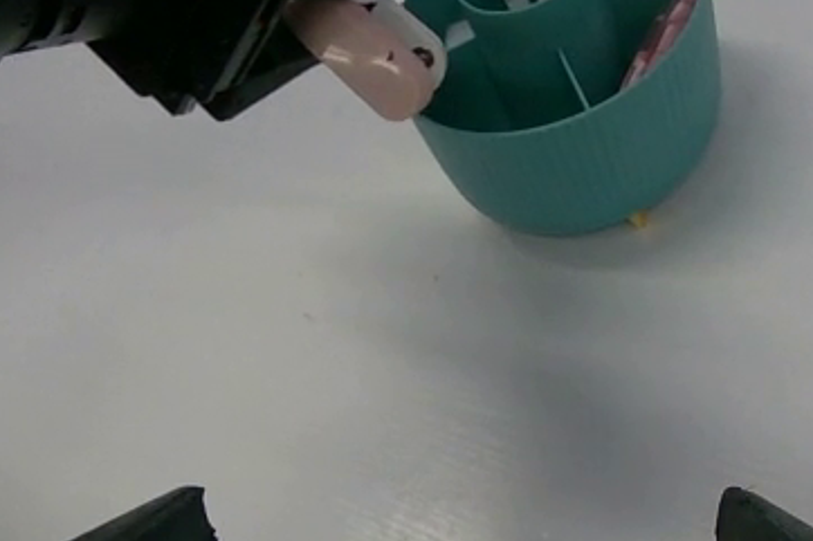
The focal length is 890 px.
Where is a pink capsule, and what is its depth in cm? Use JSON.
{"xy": [668, 32], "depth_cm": 38.2}
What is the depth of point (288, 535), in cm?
43.0
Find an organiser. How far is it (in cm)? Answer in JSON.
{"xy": [571, 135], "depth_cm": 36.2}
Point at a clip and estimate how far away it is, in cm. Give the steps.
Position in the image: (380, 57)
Edge pixels: (325, 0), (431, 97)
Apparent size = sqrt((431 - 325)**2 + (97 - 0)**2) = 144 px
Actual size ~ 5.0 cm
Depth = focal length * actual size / apparent size = 890 * 5.0 / 144 = 30.9 cm
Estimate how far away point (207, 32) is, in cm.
27.9
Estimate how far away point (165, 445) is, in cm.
48.0
